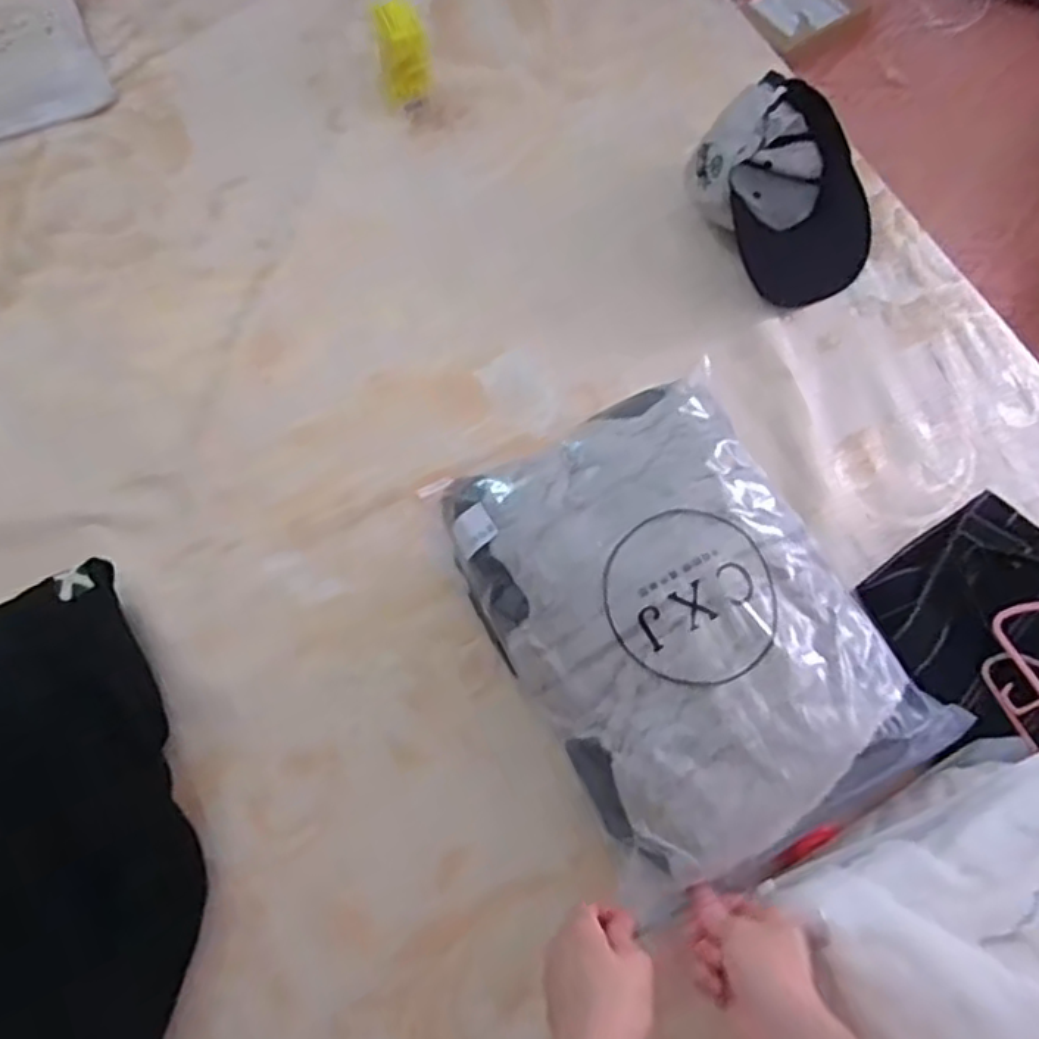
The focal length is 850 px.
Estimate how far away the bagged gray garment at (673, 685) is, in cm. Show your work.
Endpoints: (593, 416), (812, 831)
True span: about 35.8 cm
Span in the image = sqrt((812 - 593)^2 + (831 - 416)^2) = 469 px
Depth = focal length * true span / span in the image = 850 * 35.8 / 469 = 64.9 cm
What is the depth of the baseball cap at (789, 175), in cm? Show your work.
Endpoints: (730, 101), (856, 280)
True span: about 23.6 cm
Span in the image = sqrt((856 - 730)^2 + (280 - 101)^2) = 219 px
Depth = focal length * true span / span in the image = 850 * 23.6 / 219 = 91.6 cm
